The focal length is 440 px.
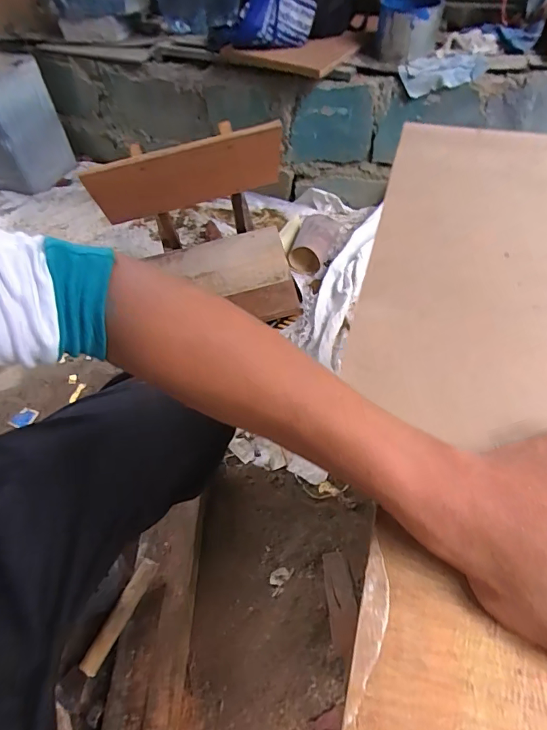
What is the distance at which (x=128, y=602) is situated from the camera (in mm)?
679

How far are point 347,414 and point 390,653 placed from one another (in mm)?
116

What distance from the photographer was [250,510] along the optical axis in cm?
83.4

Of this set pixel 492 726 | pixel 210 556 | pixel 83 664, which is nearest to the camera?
pixel 492 726

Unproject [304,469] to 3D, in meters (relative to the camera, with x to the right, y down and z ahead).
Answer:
(0.060, 0.203, 0.852)

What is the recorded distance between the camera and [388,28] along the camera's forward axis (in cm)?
112.1

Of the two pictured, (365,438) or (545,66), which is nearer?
(365,438)

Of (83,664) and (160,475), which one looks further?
(83,664)

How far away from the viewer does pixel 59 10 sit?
49.97 inches

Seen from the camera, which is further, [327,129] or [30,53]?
[30,53]

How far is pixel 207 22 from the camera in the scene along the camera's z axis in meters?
1.235

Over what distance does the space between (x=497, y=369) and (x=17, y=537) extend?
1.502 feet

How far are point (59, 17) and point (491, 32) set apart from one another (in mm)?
1228

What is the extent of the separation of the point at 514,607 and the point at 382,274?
0.251 m

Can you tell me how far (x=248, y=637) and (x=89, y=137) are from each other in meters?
1.558

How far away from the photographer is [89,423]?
47.5 cm

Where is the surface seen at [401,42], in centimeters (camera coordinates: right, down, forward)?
(33.3, -84.1, 114.5)

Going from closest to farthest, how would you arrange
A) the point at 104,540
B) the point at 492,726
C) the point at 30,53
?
1. the point at 492,726
2. the point at 104,540
3. the point at 30,53

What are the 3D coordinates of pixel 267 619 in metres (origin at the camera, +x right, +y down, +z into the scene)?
(-0.010, 0.414, 0.713)

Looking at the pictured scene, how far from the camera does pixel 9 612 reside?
395mm

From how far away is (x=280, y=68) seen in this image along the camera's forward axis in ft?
3.811

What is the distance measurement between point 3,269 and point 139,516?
35.7 cm

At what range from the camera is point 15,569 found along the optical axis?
41.6cm
